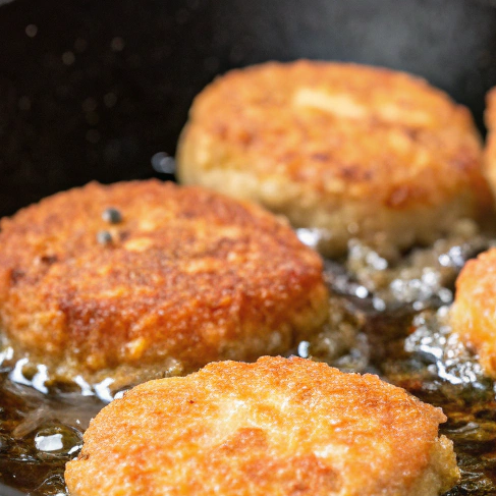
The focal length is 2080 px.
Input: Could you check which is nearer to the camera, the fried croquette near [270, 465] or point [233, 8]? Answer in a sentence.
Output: Looking at the fried croquette near [270, 465] and point [233, 8], what sits nearer the lens is the fried croquette near [270, 465].
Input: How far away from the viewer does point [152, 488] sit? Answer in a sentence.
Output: From the lens, point [152, 488] is about 39.5 cm away.
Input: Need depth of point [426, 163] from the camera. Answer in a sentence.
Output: In this image, the depth of point [426, 163] is roughly 47.5 cm.
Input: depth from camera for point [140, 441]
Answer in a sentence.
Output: From the viewpoint of this photo, point [140, 441] is 40.2 cm away.
